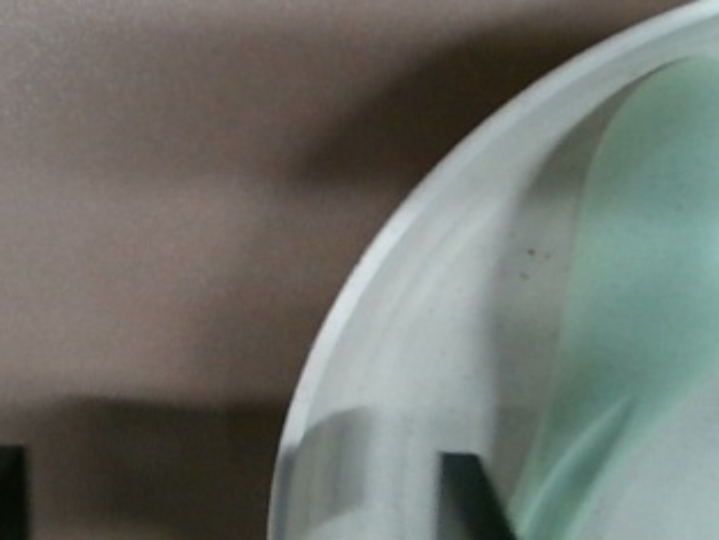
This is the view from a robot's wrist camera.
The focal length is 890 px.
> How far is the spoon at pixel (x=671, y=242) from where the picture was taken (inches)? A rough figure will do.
Its depth is about 7 inches.
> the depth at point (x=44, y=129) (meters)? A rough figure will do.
The depth is 0.16 meters.
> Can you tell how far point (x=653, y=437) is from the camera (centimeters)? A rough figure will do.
Looks like 19 centimeters.
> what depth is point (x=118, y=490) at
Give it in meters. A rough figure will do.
0.18 meters from the camera.
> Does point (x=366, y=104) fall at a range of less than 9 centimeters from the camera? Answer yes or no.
No
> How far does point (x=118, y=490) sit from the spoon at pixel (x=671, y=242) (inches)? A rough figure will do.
Straight line: 5 inches.
